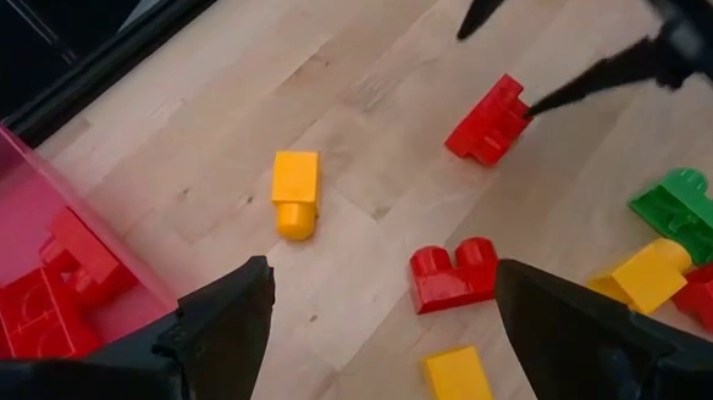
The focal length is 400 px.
Input: Seen from the wrist camera, is moving the small yellow brick near (645, 281) toward the red block near (482, 138) a move to the right or to the left?
A) left B) right
Output: A
Input: So in this frame, is the gripper off to the left or the right of the yellow block near (456, 375)?
A) left B) right
Output: A
Input: Tell me whether the small yellow brick near (645, 281) needs to go down or up in the image to reach the red block near (482, 138).
A) up B) down
Output: A
